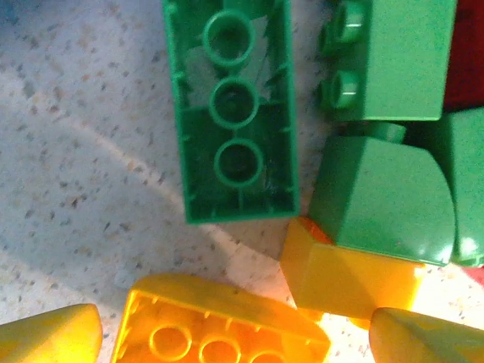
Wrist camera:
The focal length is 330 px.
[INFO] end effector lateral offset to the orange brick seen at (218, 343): 0.5 centimetres to the left
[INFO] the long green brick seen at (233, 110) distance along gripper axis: 3.0 centimetres
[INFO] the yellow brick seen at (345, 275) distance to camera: 8.8 centimetres
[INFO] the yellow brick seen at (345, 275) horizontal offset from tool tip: 2.9 centimetres to the right
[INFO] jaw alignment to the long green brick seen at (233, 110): 0.1 centimetres to the left, 5.3 centimetres up
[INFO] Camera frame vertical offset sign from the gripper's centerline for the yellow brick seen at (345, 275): up
